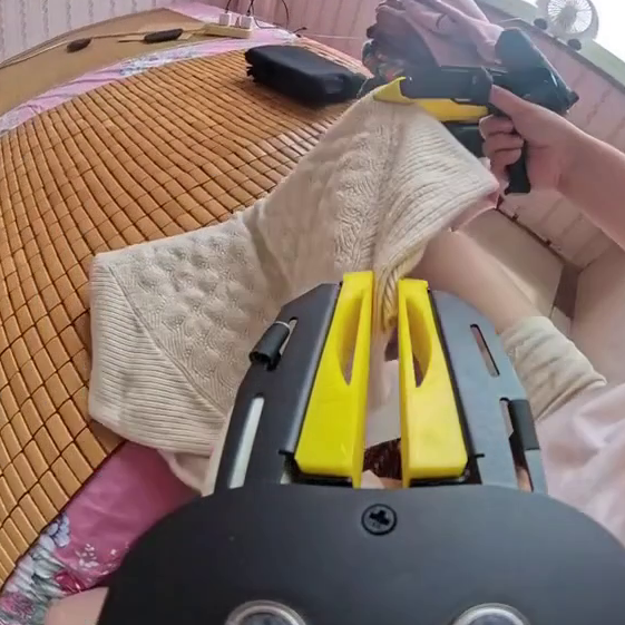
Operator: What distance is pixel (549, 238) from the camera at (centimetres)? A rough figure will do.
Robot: 120 centimetres
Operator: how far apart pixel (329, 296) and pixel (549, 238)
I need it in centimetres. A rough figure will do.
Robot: 161 centimetres
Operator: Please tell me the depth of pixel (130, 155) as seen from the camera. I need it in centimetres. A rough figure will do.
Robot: 47 centimetres
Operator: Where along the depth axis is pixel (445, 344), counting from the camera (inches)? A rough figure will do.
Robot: 3 inches
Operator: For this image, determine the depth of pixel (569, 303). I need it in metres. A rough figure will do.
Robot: 1.09 metres
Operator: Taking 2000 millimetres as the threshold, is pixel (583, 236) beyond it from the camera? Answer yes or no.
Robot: no
